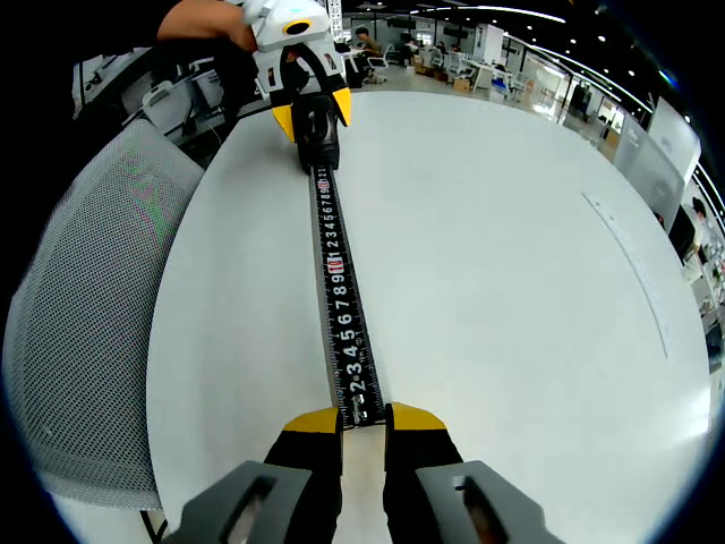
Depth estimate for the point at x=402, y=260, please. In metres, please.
Around 0.172 m.

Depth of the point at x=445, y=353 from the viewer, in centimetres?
It's 13.8 cm away.

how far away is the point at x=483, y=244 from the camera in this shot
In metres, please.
Somewhere near 0.177 m.

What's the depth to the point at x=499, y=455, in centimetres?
It's about 10.3 cm away.

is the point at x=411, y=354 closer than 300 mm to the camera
yes

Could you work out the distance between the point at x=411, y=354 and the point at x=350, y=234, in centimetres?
Straight line: 10.3 cm.

